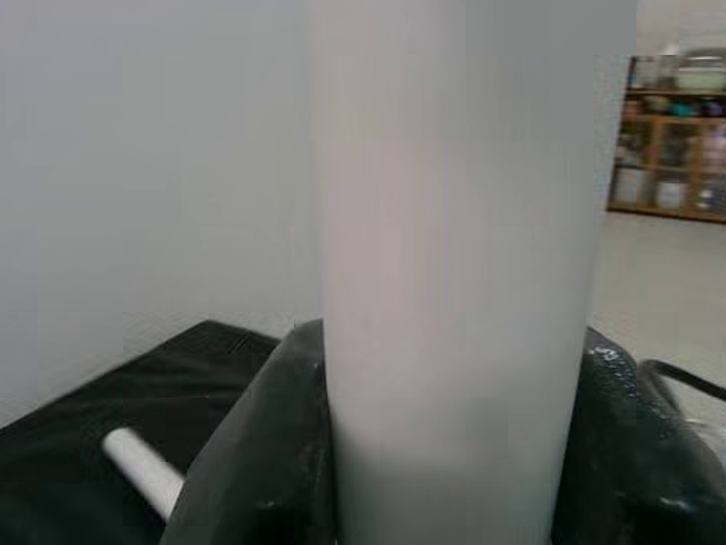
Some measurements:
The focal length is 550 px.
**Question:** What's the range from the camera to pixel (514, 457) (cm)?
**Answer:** Somewhere near 6.1 cm.

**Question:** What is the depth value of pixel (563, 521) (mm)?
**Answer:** Somewhere near 68 mm.

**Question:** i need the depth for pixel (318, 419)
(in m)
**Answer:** The depth is 0.064 m.

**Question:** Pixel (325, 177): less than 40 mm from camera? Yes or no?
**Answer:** No.

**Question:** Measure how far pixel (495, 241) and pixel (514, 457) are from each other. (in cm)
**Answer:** Looks like 2.5 cm.

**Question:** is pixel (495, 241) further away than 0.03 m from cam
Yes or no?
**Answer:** Yes.

